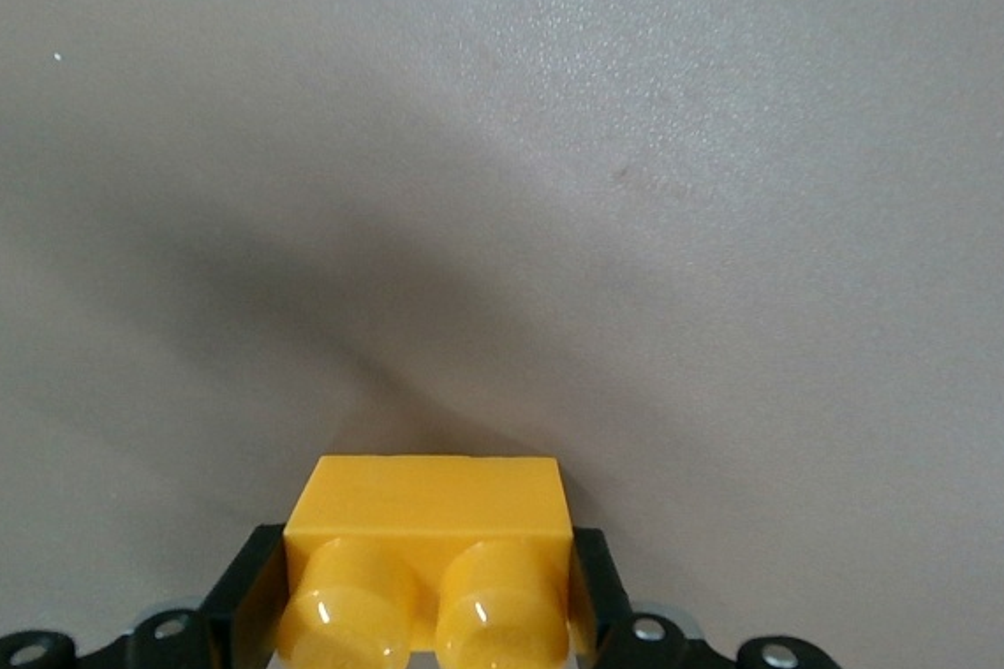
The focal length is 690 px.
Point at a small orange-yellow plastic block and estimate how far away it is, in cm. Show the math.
Position in the image: (418, 553)
Opposite edges: (290, 577), (568, 580)
Size in pixels = sqrt((568 - 290)^2 + (580 - 577)^2) = 278 px
Actual size ≈ 5.8 cm
Depth = focal length * actual size / size in pixels = 690 * 5.8 / 278 = 14.4 cm
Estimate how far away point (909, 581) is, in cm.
18.6
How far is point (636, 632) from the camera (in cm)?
11.1
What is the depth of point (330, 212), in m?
0.16
